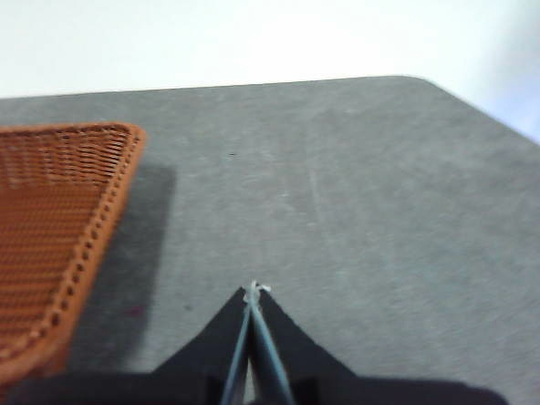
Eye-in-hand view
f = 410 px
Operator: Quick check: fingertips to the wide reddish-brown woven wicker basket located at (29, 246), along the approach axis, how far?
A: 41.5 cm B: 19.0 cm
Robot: B
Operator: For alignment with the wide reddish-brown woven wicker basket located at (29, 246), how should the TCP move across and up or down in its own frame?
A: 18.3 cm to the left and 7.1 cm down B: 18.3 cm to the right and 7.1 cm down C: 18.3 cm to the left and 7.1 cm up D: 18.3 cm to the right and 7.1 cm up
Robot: A
